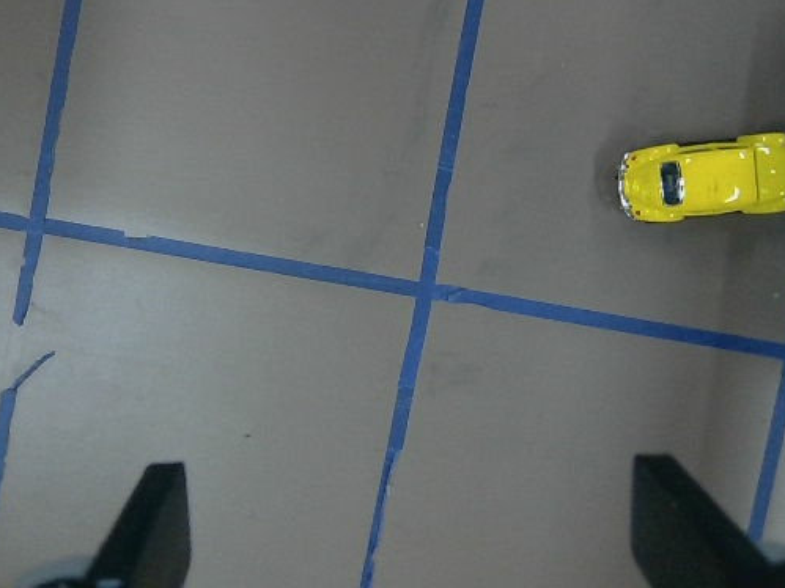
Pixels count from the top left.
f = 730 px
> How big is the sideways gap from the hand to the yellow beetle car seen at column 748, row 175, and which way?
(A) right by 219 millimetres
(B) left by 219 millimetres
A
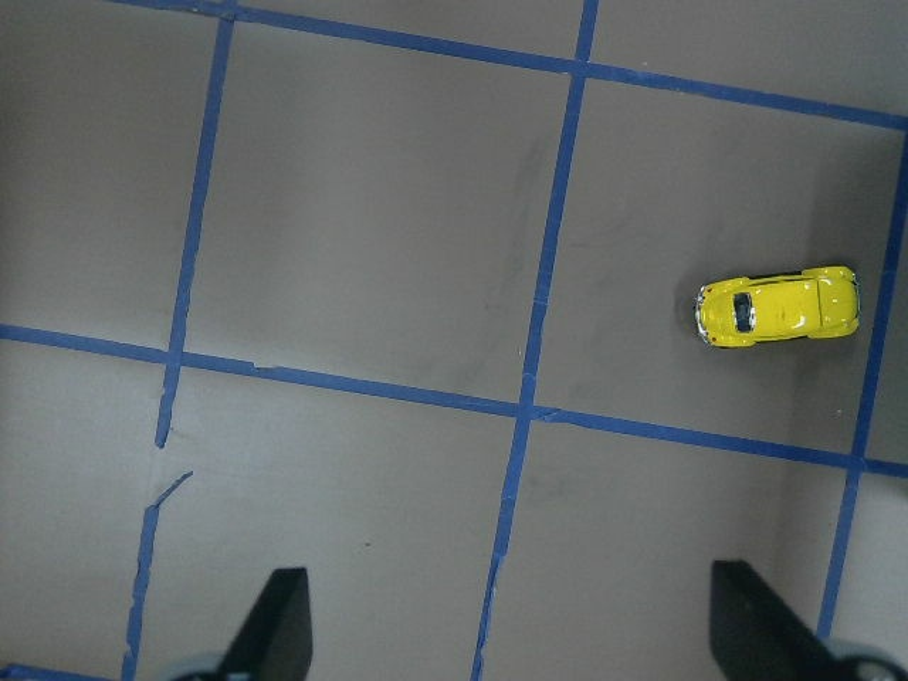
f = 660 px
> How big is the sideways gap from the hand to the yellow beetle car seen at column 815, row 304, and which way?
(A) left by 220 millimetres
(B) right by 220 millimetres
B
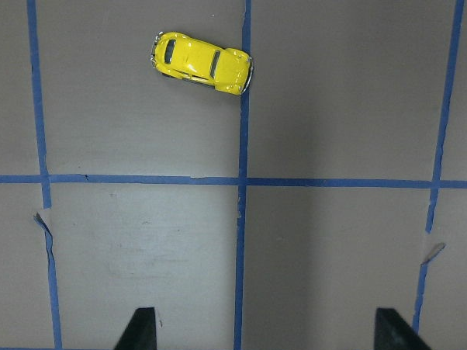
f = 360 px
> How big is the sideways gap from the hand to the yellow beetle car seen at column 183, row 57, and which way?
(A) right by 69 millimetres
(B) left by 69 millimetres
B
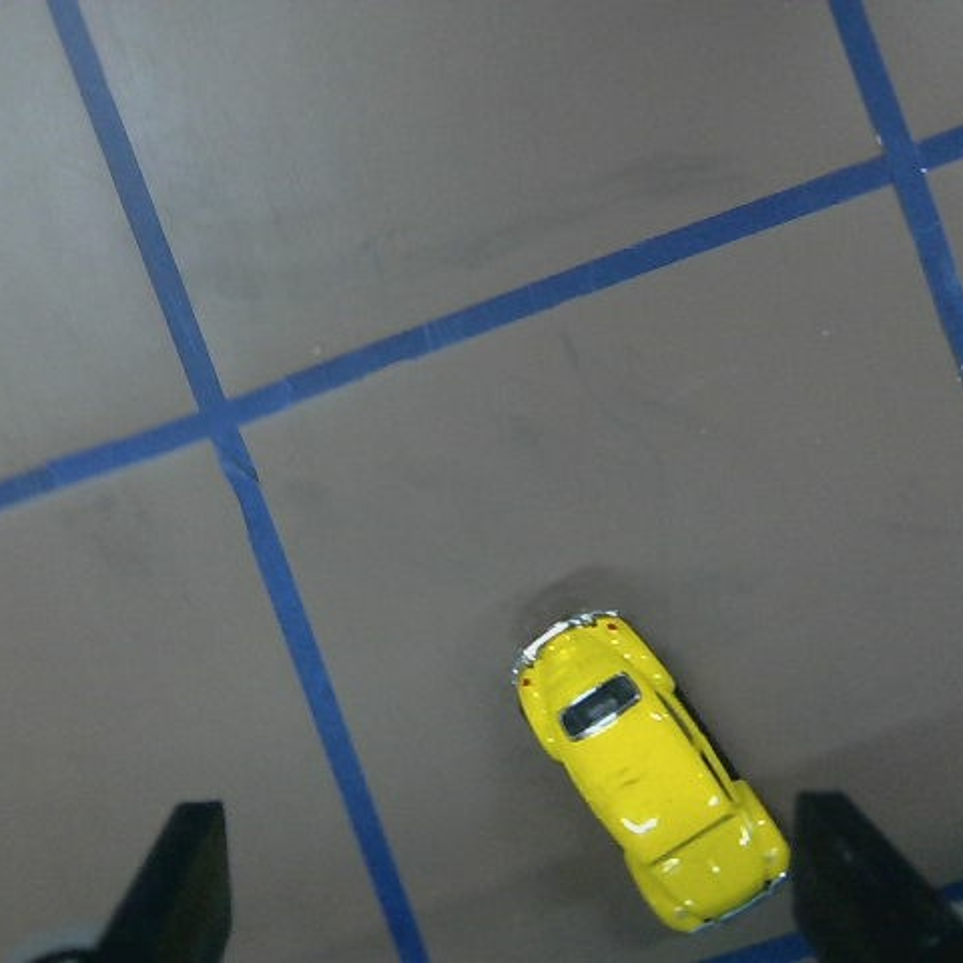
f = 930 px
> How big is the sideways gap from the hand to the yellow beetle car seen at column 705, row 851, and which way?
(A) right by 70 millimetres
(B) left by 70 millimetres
A
